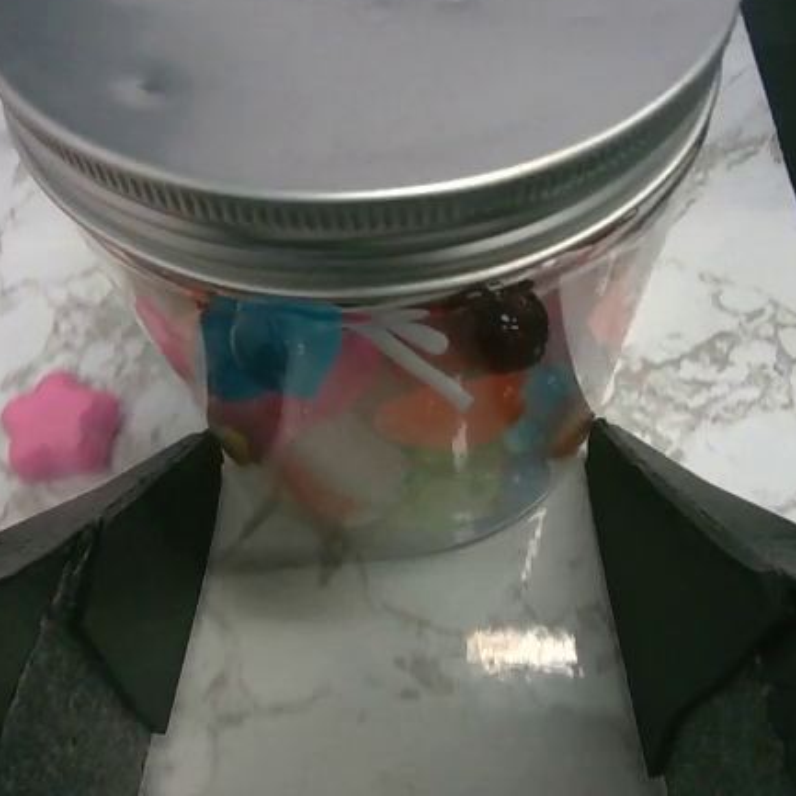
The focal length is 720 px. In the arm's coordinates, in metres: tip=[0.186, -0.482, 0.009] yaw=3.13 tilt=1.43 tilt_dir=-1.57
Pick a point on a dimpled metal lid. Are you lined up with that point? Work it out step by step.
Dimpled metal lid: at (296, 105)
Going straight down, the gripper lands at: (403, 447)
Error right in the picture ~ -0.001 m
Error up in the picture ~ -0.010 m (measured in the arm's xy plane; from this camera angle, the point appears above the landing spot)
Picture right, in the arm's axes = (cos(yaw), sin(yaw)) = (cos(3.13), sin(3.13)) = (-1.000, 0.012)
Picture up, in the arm's axes = (-sin(yaw), cos(yaw)) = (-0.012, -1.000)
Move = error right * picture right + error up * picture up = -0.001 * (-1.000, 0.012) + (-0.010) * (-0.012, -1.000) = (0.001, 0.010) m
Target = tip + move = (0.186, -0.482) + (0.001, 0.010) = (0.187, -0.472) m
Length of the move = sqrt(0.001**2 + 0.010**2) = 0.010 m
Lined up (within 0.02 m)? 0.010 < 0.02, so yes
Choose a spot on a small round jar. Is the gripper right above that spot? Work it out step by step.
Small round jar: at (370, 157)
Going straight down, the gripper lands at: (403, 447)
Error right in the picture ~ 0.005 m (measured in the arm's xy plane; from this camera angle, the point appears left of the landing spot)
Error up in the picture ~ -0.017 m (measured in the arm's xy plane; from this camera angle, the point appears above the landing spot)
Picture right, in the arm's axes = (cos(yaw), sin(yaw)) = (cos(3.13), sin(3.13)) = (-1.000, 0.012)
Picture up, in the arm's axes = (-sin(yaw), cos(yaw)) = (-0.012, -1.000)
Move = error right * picture right + error up * picture up = 0.005 * (-1.000, 0.012) + (-0.017) * (-0.012, -1.000) = (-0.005, 0.017) m
Target = tip + move = (0.186, -0.482) + (-0.005, 0.017) = (0.181, -0.465) m
Length of the move = sqrt((-0.005)**2 + 0.017**2) = 0.018 m
Lined up (within 0.02 m)? 0.018 < 0.02, so yes
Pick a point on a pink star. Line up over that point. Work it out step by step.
Pink star: at (63, 423)
Going straight down, the gripper lands at: (403, 447)
Error right in the picture ~ -0.069 m
Error up in the picture ~ 0.003 m
Picture right, in the arm's axes = (cos(yaw), sin(yaw)) = (cos(3.13), sin(3.13)) = (-1.000, 0.012)
Picture up, in the arm's axes = (-sin(yaw), cos(yaw)) = (-0.012, -1.000)
Move = error right * picture right + error up * picture up = -0.069 * (-1.000, 0.012) + 0.003 * (-0.012, -1.000) = (0.069, -0.004) m
Target = tip + move = (0.186, -0.482) + (0.069, -0.004) = (0.255, -0.486) m
Length of the move = sqrt(0.069**2 + (-0.004)**2) = 0.069 m
Lined up to begin with (within 0.02 m)? 0.069 >= 0.02, so no
